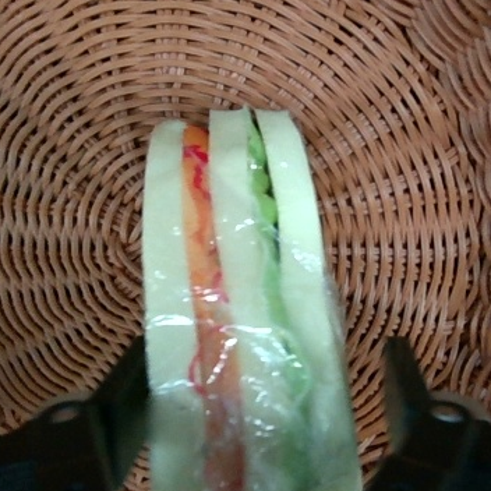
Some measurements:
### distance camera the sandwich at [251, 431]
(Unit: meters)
0.130

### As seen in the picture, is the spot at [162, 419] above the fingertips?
no

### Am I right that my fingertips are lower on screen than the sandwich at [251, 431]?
no

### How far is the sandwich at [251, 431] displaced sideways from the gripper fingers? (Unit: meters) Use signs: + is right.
-0.004

